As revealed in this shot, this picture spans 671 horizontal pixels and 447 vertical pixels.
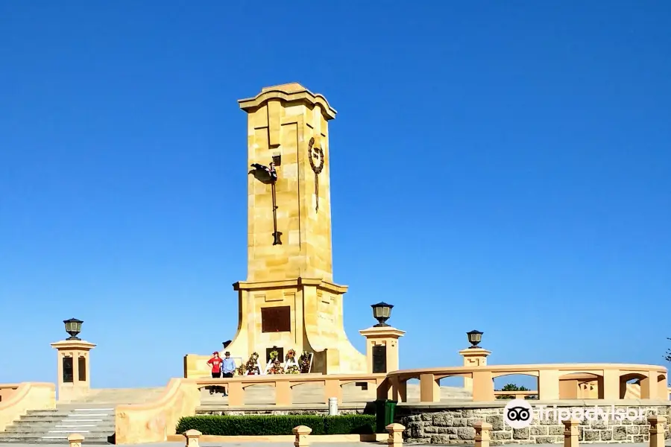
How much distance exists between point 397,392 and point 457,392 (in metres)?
6.25

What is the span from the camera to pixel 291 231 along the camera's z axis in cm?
4109

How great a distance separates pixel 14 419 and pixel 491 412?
54.6 ft

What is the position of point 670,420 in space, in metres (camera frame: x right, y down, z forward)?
(9.91, 5.83, 27.00)

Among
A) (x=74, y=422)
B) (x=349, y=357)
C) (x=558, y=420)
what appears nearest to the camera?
(x=558, y=420)

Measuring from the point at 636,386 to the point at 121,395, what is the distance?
21.1m

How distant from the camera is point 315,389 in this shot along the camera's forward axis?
105ft

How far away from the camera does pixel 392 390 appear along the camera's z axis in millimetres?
28859

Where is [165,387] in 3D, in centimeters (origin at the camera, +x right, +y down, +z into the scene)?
(-570, 553, 3069)

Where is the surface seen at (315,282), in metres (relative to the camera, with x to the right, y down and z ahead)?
(-0.86, 2.59, 39.84)

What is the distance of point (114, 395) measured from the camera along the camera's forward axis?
34781 mm

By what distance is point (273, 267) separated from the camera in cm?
4119

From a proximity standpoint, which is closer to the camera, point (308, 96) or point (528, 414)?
point (528, 414)

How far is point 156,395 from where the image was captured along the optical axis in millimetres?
32719

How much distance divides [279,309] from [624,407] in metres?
18.2

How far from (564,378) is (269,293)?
48.9ft

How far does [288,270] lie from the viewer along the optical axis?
40.7 meters

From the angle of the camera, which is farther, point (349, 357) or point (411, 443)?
point (349, 357)

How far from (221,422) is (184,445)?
2.32 meters

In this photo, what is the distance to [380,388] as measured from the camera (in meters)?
29.3

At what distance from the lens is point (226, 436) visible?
28.6 m

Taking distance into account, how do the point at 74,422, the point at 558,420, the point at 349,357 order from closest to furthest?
the point at 558,420, the point at 74,422, the point at 349,357
